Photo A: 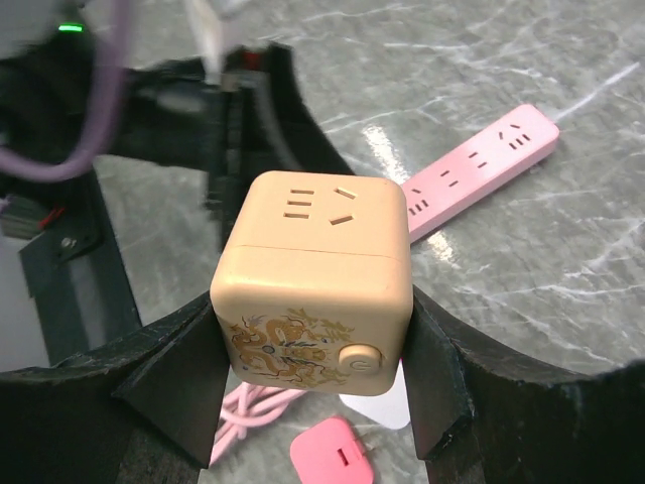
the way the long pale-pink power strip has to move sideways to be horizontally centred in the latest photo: left.
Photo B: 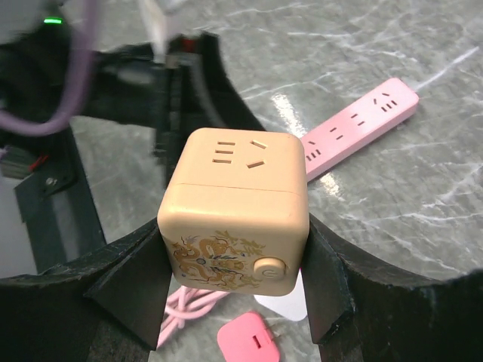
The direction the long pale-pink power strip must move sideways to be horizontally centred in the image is left.
